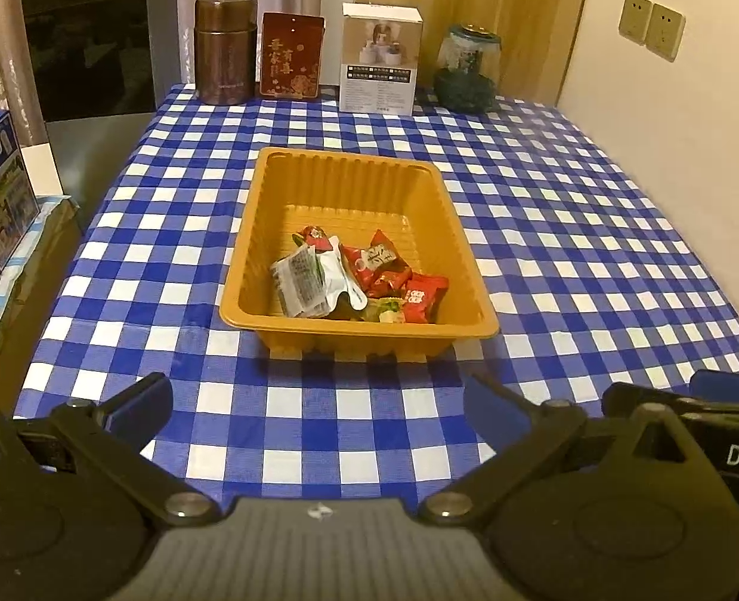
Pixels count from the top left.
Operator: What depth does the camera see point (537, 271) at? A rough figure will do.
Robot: Its depth is about 50 cm.
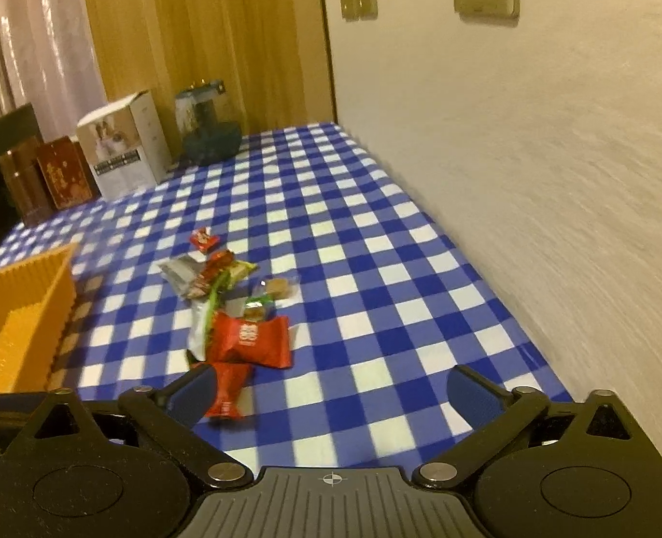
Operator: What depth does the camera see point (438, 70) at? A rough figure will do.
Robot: Its depth is about 33 cm.
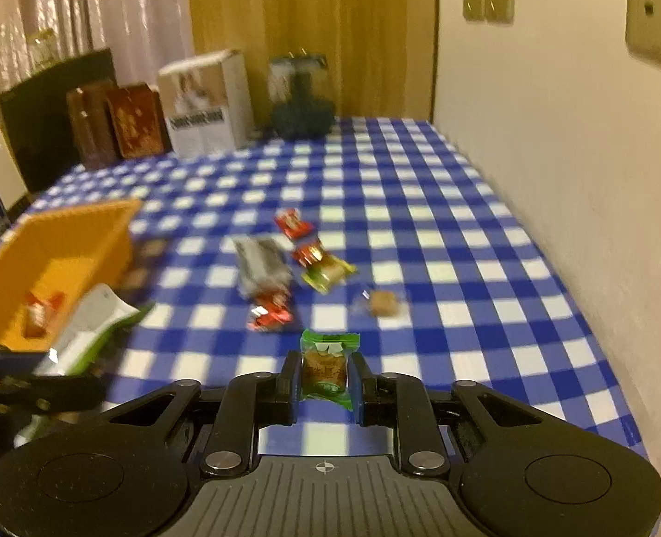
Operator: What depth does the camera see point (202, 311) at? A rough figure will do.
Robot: Its depth is about 30 cm.
